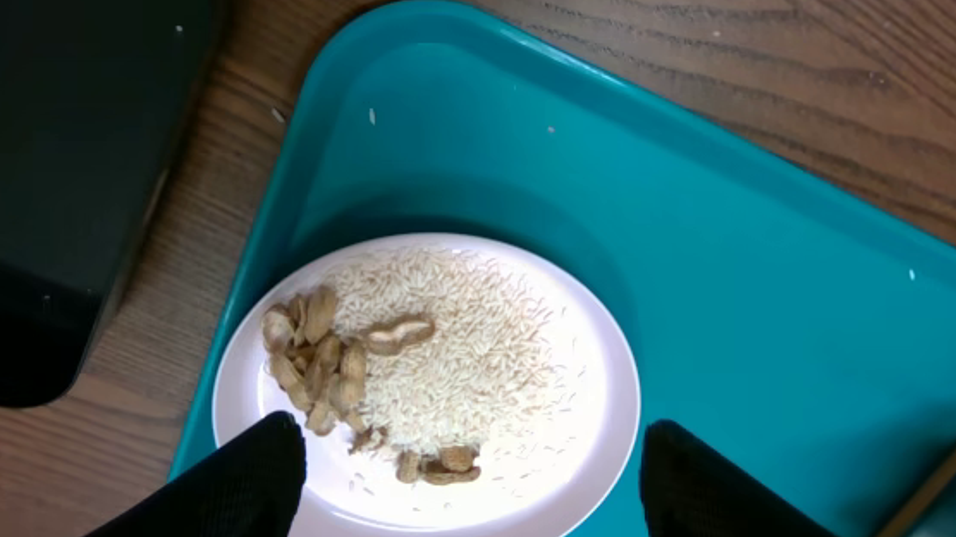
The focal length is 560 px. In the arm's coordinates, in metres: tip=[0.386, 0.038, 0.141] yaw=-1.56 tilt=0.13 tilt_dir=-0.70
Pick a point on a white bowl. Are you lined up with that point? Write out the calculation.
White bowl: pixel (363, 512)
Spot straight below the gripper: (442, 205)
Error right in the picture ≈ -0.041 m
Error up in the picture ≈ -0.160 m
Picture right, in the arm's axes = (cos(yaw), sin(yaw)) = (cos(-1.56), sin(-1.56)) = (0.011, -1.000)
Picture up, in the arm's axes = (-sin(yaw), cos(yaw)) = (1.000, 0.011)
Move = error right × picture right + error up × picture up = -0.041 × (0.011, -1.000) + (-0.160) × (1.000, 0.011) = (-0.160, 0.039) m
Goal = tip + move = (0.386, 0.038) + (-0.160, 0.039) = (0.226, 0.077) m
Distance to move = √((-0.160)² + 0.039²) = 0.165 m
Lined up (within 0.02 m)? 0.165 ≥ 0.02, so no
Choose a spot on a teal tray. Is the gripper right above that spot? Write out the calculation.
Teal tray: pixel (822, 329)
Spot straight below the gripper: (442, 205)
Error right in the picture ≈ 0.181 m
Error up in the picture ≈ -0.064 m
Picture right, in the arm's axes = (cos(yaw), sin(yaw)) = (cos(-1.56), sin(-1.56)) = (0.011, -1.000)
Picture up, in the arm's axes = (-sin(yaw), cos(yaw)) = (1.000, 0.011)
Move = error right × picture right + error up × picture up = 0.181 × (0.011, -1.000) + (-0.064) × (1.000, 0.011) = (-0.062, -0.182) m
Goal = tip + move = (0.386, 0.038) + (-0.062, -0.182) = (0.324, -0.144) m
Distance to move = √((-0.062)² + (-0.182)²) = 0.192 m
Lined up (within 0.02 m)? 0.192 ≥ 0.02, so no
